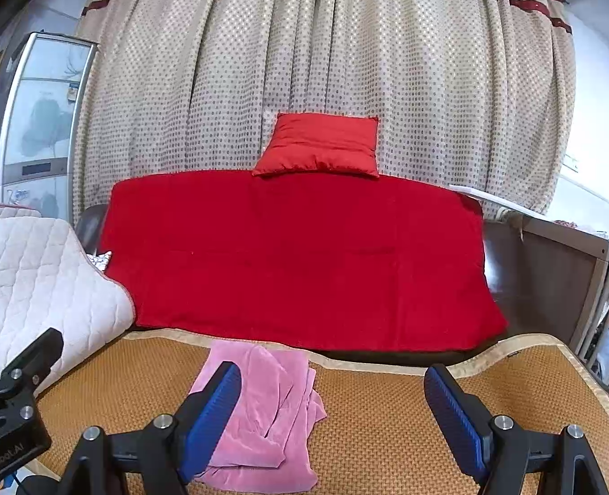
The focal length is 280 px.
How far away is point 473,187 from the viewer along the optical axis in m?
0.98

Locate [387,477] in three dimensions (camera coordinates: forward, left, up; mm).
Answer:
(297, -121, -345)

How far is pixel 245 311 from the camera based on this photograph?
28.98 inches

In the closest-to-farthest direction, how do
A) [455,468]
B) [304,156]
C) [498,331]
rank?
[455,468] → [498,331] → [304,156]

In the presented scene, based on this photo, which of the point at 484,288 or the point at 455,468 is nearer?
the point at 455,468

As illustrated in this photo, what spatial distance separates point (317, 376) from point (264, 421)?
0.795 feet

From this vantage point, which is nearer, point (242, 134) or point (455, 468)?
point (455, 468)

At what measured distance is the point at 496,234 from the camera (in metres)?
0.84

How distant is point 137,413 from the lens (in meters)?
0.39

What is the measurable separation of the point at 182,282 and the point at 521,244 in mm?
1201

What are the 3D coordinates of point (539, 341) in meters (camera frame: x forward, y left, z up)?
(0.497, -0.611, -0.222)

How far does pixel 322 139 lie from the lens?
3.113 ft

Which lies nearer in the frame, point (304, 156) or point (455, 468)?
point (455, 468)

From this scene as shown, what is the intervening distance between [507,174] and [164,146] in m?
1.55

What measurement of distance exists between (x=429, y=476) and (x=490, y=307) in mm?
570

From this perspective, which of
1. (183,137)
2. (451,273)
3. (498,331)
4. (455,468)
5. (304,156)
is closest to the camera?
(455,468)

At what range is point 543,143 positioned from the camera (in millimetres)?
925

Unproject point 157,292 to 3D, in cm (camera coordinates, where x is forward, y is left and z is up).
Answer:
(75.8, 45.4, -12.4)

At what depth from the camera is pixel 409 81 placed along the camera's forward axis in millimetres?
956

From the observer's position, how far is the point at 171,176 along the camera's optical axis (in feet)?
3.06

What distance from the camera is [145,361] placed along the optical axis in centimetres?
54.2

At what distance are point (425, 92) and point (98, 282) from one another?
1.36 m

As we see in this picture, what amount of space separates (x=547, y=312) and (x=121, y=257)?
4.861ft
